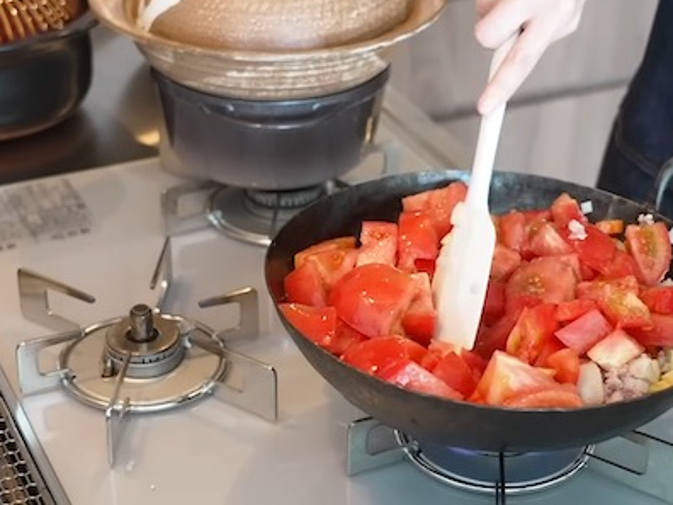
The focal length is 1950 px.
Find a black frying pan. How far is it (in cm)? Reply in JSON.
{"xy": [466, 414], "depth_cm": 113.4}
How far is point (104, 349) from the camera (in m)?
1.348
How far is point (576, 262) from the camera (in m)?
1.284
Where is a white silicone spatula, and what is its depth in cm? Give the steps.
Location: (469, 240)
Edge pixels: (452, 342), (503, 43)
Apparent size = √((503 − 452)² + (342 − 43)²) = 303 px
Physical size ≈ 19.5 cm
Depth = focal length × physical size ÷ apparent size = 1950 × 19.5 ÷ 303 = 125.5 cm
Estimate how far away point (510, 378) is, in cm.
117.0
